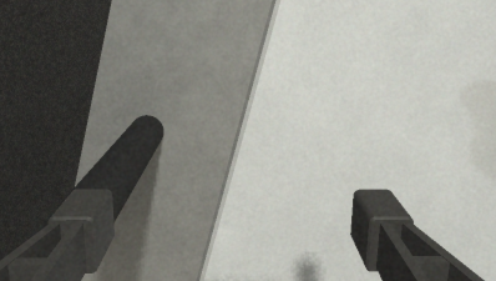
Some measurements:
the spot at pixel (493, 30) distance from viewpoint: 198 mm
the spot at pixel (364, 108) depth estimate: 209 mm
the spot at pixel (232, 43) camera depth: 1098 mm
farther target (the spot at pixel (410, 46), the spot at pixel (61, 55)): the spot at pixel (61, 55)
